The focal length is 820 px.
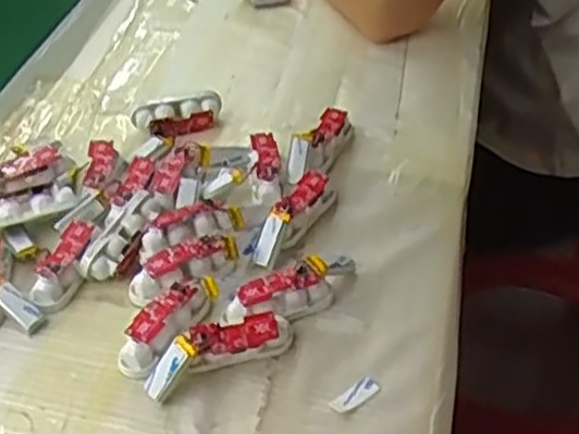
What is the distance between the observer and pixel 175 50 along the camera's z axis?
2.128 ft

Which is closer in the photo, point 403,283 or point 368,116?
point 403,283

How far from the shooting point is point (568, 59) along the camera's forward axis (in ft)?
2.675

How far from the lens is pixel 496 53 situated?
2.775ft

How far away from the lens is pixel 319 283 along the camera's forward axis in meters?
0.446

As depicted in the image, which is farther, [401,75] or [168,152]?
[401,75]

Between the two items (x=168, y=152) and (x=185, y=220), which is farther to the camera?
(x=168, y=152)

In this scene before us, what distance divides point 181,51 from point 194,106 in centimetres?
10.2

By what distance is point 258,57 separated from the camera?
0.644 m

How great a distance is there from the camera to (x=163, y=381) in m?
0.401

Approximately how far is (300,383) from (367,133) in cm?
21.6

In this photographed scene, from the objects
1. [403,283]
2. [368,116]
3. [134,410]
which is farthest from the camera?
[368,116]

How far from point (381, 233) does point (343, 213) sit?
0.030 meters

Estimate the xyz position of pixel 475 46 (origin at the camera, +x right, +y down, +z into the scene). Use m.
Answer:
(0.148, -0.136, 0.653)

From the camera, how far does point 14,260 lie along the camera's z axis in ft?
1.542

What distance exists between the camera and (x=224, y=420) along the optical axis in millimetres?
396

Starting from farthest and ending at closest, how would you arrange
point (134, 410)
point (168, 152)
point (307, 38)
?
point (307, 38) → point (168, 152) → point (134, 410)

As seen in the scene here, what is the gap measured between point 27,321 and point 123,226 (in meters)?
0.075

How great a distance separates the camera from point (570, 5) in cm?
77.9

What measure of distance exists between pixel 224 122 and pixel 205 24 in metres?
0.139

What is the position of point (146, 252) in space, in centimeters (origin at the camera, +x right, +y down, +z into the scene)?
(-8.0, 2.0, 46.0)

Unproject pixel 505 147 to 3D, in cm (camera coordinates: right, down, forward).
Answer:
(22.6, -7.3, 85.7)

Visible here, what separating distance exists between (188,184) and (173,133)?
0.239 feet
